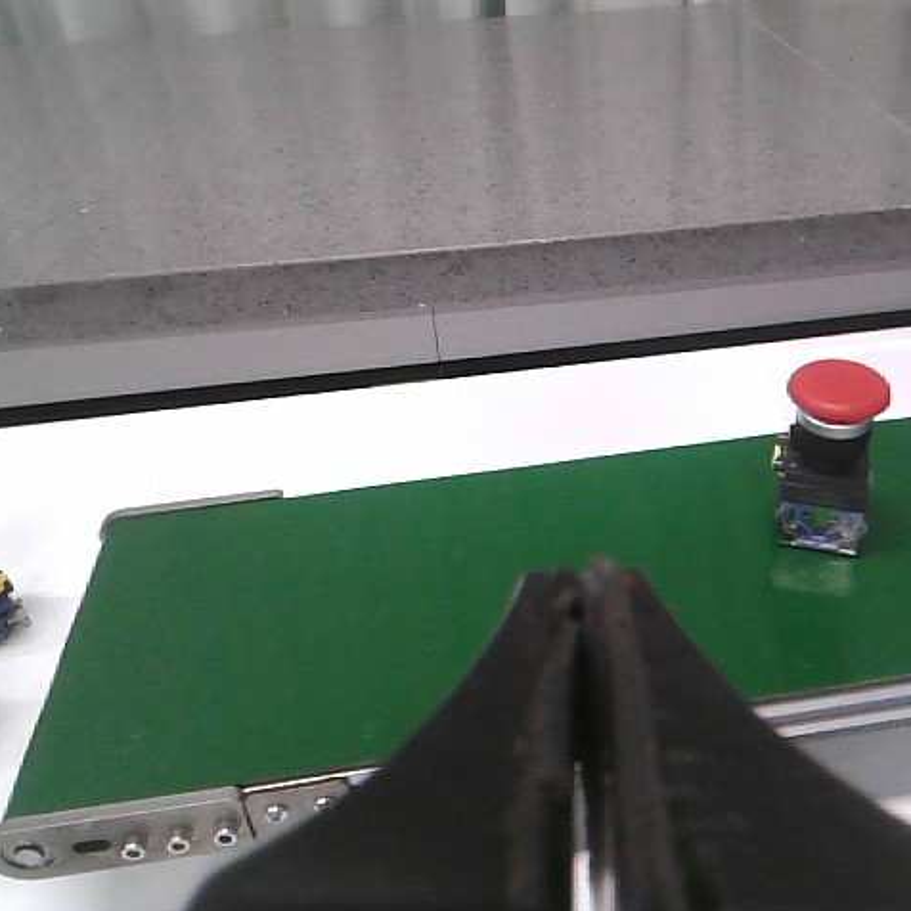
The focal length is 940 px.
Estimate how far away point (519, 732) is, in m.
0.08
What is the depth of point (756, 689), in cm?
33.3
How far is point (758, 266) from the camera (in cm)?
61.9
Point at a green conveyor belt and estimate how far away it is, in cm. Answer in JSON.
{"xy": [270, 640], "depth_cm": 36.1}
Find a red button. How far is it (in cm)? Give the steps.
Pixel: (835, 391)
Edges: (789, 392), (888, 392)
Span in the image = 888 - 789 = 99 px
Physical span ≈ 3.8 cm
Distance from the camera = focal length * physical span / span in the image = 940 * 3.8 / 99 = 36.1 cm
